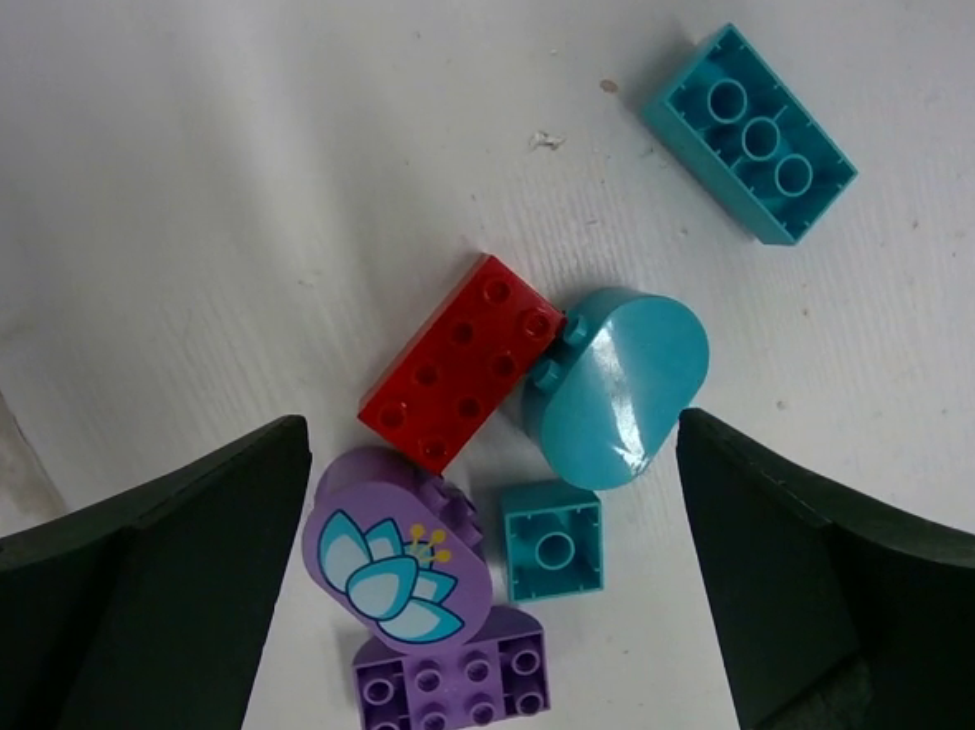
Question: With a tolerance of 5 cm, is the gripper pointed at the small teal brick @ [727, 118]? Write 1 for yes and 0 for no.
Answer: 0

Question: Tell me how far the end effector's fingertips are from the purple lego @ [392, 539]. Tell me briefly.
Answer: Looks like 6.6 cm.

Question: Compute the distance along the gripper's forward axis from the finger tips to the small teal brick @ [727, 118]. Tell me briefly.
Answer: About 10.0 cm, forward only.

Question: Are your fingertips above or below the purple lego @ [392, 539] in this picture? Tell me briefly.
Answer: The fingertips appear above the purple lego @ [392, 539] in the picture.

